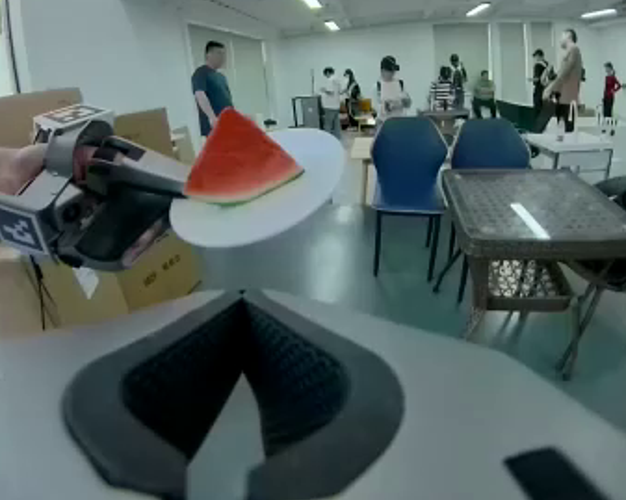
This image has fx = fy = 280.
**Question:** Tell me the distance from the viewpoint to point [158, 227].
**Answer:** 0.22 m.

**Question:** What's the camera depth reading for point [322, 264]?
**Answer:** 2.01 m.

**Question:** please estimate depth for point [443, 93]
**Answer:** 4.21 m.

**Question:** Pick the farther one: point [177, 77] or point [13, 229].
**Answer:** Point [177, 77].

